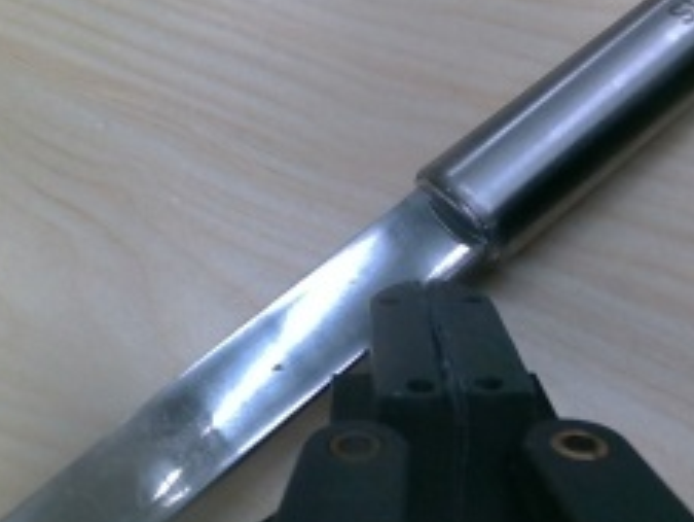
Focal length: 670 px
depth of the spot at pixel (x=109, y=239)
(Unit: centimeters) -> 13.0
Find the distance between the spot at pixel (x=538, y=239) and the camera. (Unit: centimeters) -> 12.4
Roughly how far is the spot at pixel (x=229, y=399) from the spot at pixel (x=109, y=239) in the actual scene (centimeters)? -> 4.6
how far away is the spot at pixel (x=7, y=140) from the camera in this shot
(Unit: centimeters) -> 14.1
